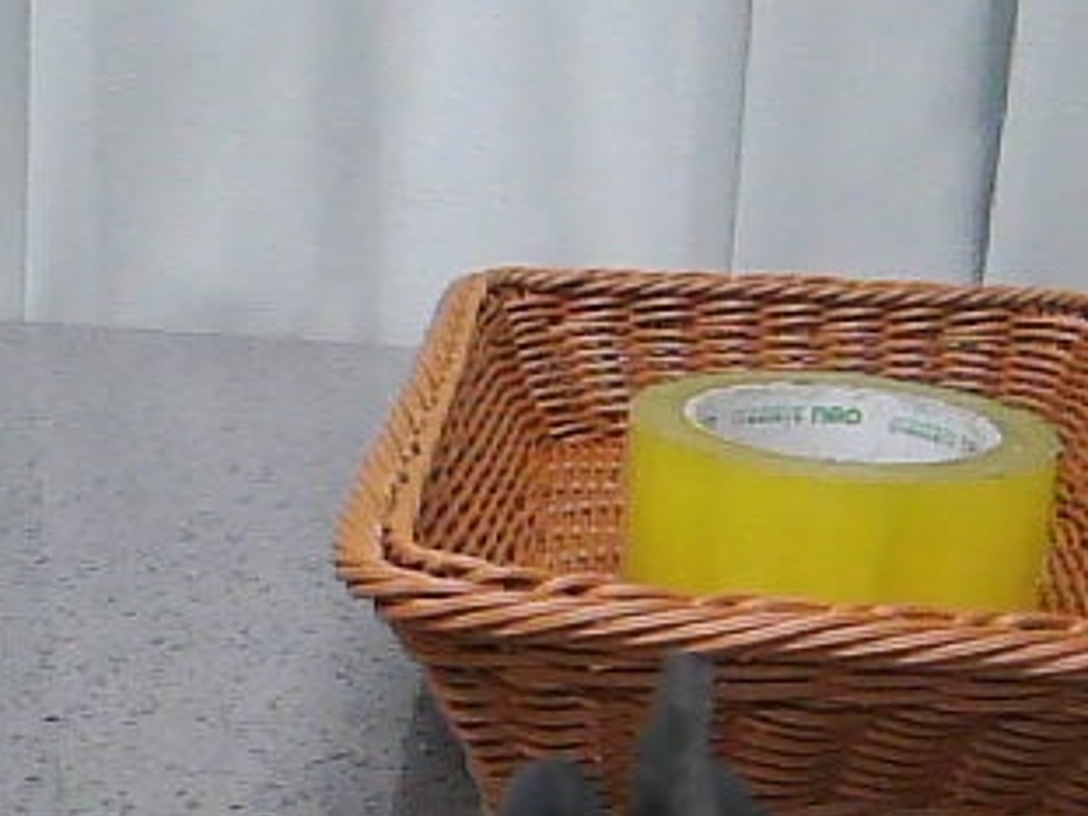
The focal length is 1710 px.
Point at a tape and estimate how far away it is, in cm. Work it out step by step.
Pixel: (792, 485)
Edges: (626, 475), (1052, 499)
Size in pixels = √((1052 - 626)² + (499 - 475)²) = 427 px
Physical size ≈ 10.4 cm
Distance = focal length × physical size / size in pixels = 1710 × 10.4 / 427 = 41.6 cm
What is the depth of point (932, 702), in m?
0.30
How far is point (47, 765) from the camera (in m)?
0.37
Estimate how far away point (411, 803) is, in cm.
36.3
